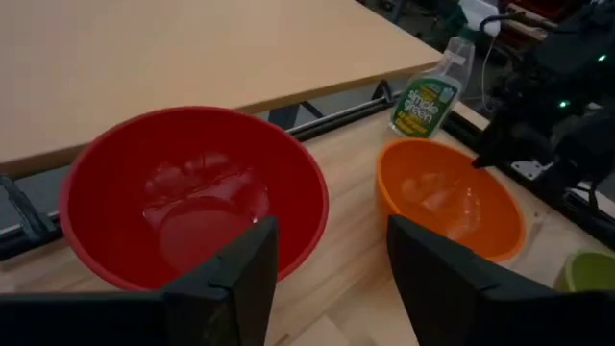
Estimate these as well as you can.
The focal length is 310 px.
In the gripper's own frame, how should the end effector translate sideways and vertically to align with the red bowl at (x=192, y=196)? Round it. left: 17 centimetres, down: 11 centimetres
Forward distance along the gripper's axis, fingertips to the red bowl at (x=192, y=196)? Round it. 29 centimetres
